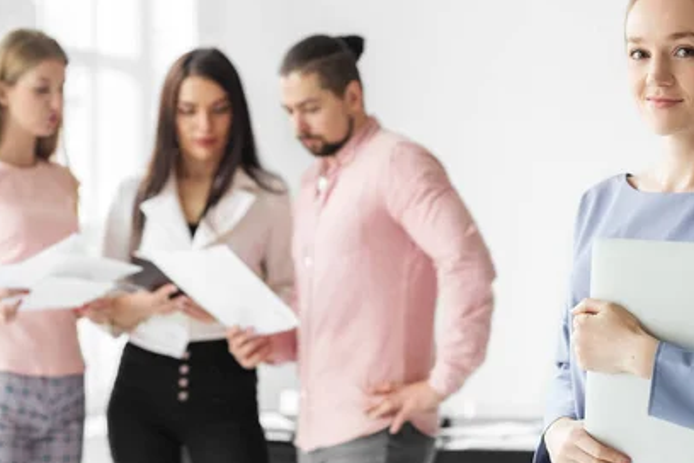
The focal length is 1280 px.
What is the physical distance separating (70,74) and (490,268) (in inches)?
132

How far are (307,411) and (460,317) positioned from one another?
38 centimetres

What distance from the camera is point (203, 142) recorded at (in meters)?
2.93

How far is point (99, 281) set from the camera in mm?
2867

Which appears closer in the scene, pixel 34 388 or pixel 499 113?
pixel 34 388

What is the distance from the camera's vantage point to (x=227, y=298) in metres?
2.80

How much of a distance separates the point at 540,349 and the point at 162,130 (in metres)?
4.15

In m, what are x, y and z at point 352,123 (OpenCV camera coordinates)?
(0.01, -0.23, 2.72)

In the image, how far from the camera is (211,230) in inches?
116

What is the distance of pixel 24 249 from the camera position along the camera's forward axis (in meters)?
3.11

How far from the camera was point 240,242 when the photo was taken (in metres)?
2.98

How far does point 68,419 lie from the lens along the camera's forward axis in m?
3.10

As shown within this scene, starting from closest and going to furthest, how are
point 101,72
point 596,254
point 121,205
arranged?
point 596,254
point 121,205
point 101,72

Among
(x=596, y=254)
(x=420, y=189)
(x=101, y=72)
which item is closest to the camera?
(x=596, y=254)

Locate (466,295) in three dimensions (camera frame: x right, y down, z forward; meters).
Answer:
(0.25, 0.13, 2.62)

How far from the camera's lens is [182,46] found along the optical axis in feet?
21.1

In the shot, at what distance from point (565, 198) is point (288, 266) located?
153 inches

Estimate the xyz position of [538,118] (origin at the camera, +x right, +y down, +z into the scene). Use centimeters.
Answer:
(101, -60, 669)

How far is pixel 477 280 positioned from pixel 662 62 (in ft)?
3.79

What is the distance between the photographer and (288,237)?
3051 mm

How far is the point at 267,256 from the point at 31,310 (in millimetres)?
591

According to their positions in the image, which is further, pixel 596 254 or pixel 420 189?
pixel 420 189

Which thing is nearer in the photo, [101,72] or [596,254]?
[596,254]
